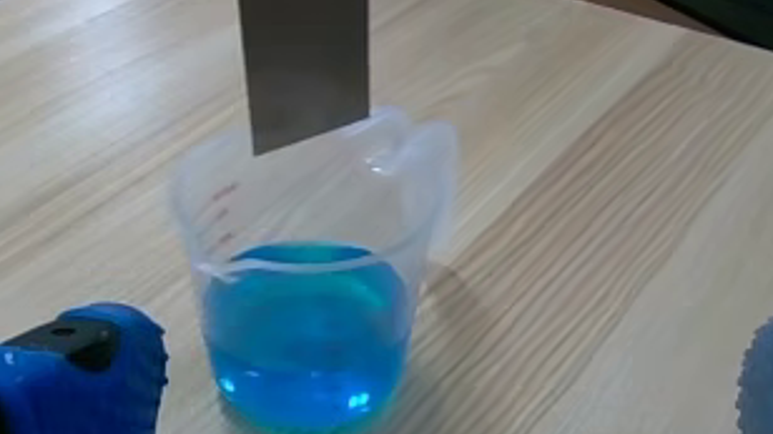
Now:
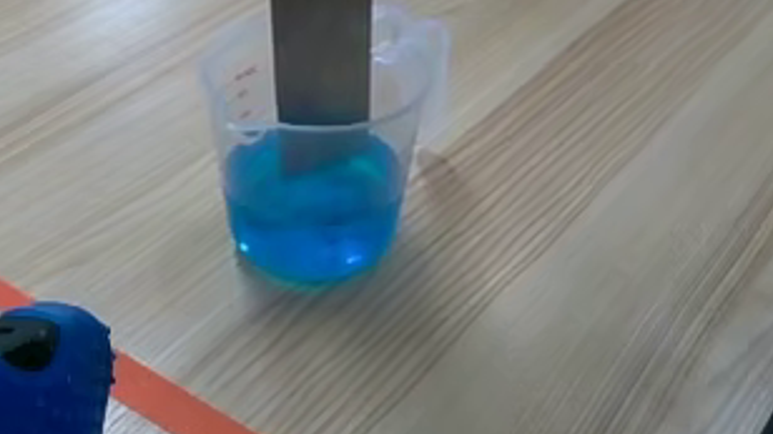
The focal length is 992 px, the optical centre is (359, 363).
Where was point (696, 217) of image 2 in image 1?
[744, 330]
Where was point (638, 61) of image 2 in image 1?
[660, 148]
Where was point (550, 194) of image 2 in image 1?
[577, 309]
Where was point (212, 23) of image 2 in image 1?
[190, 122]
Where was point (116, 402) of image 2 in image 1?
out of view
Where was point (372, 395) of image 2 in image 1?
out of view
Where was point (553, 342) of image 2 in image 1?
out of view
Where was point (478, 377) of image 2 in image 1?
out of view
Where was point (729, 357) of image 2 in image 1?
out of view
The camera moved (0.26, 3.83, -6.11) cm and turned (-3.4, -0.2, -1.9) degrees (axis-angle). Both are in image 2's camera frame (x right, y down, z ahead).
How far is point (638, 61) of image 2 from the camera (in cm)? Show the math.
Same point in image 1: (660, 148)
Lens distortion: small
With the camera's turn undone = (660, 148) rotated by (3.4, 0.2, 1.9) degrees = (676, 96)
Shift in x = 676 - 638 = 38 px
Pixels from centre = 676 - 359 = 317 px
Depth = (focal length × move right - pixels from centre × move ahead) / shift = (992 × 0.26 - 317 × (-6.11)) / 38 = (257.92 - (-1936.87)) / 38 = 2194.79 / 38 = 57.8 cm
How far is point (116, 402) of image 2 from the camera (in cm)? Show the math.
Same point in image 1: out of view, so can't triangulate
Depth ≈ 38.0 cm
